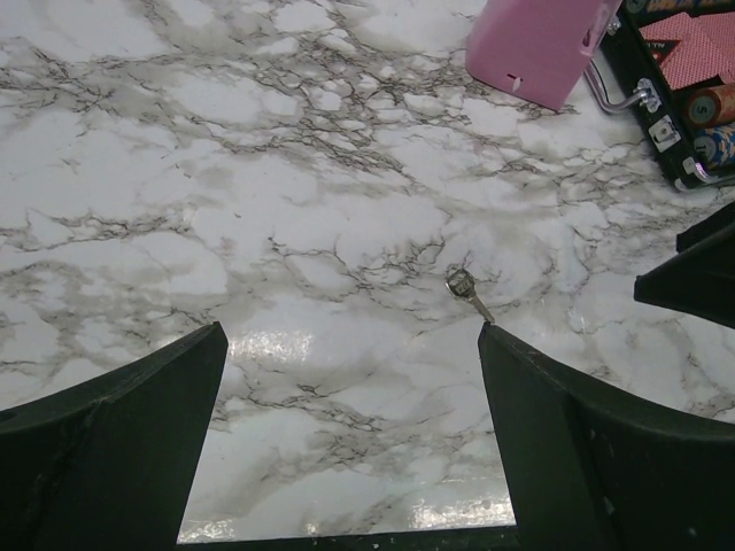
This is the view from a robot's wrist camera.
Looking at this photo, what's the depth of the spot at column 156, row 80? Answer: About 0.391 meters
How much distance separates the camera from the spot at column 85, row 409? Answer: About 0.080 meters
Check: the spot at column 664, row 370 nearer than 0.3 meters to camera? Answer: No
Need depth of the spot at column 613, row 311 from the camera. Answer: About 0.401 meters
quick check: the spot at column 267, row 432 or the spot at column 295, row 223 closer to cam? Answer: The spot at column 267, row 432
